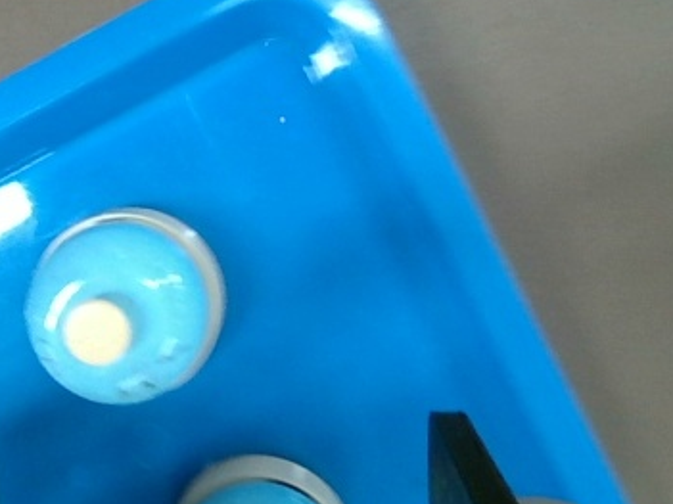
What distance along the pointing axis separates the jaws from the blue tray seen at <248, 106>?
9.7 cm
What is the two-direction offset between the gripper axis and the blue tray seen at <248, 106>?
right: 0.8 cm, then up: 6.7 cm
